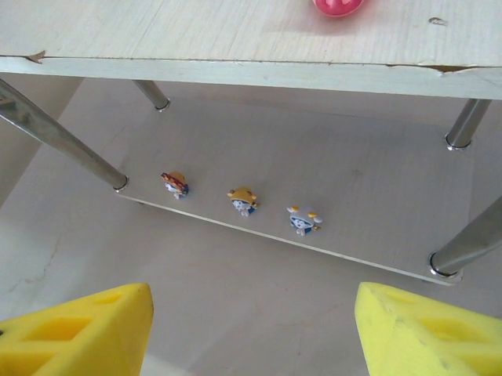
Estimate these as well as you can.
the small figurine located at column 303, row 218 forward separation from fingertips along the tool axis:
230 millimetres
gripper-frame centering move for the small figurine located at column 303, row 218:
Right: 58 millimetres / down: 117 millimetres
